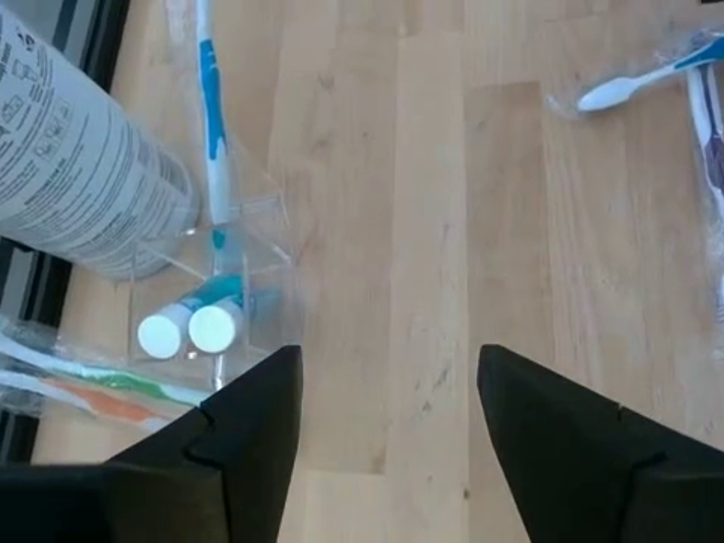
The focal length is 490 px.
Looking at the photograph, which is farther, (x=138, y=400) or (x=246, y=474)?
(x=138, y=400)

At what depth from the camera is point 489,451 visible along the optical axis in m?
0.267

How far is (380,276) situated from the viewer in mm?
310

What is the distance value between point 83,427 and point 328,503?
0.604 ft

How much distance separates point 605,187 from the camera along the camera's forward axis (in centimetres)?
29.3

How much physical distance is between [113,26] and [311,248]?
0.956 feet

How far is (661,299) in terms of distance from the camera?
26.9cm

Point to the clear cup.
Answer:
(227, 279)

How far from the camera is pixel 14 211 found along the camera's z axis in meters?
0.240

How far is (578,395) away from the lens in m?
0.081

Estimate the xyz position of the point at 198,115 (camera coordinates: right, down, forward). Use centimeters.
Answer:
(-13.0, -12.4, 38.4)

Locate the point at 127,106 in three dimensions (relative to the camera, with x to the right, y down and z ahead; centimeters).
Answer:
(-19.8, -14.0, 40.5)

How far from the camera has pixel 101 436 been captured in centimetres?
32.5

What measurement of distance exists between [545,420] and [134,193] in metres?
0.279

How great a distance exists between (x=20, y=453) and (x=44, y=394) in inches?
7.05

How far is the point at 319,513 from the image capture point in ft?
0.912

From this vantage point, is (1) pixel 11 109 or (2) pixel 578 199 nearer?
(1) pixel 11 109

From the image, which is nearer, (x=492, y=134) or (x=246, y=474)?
(x=246, y=474)
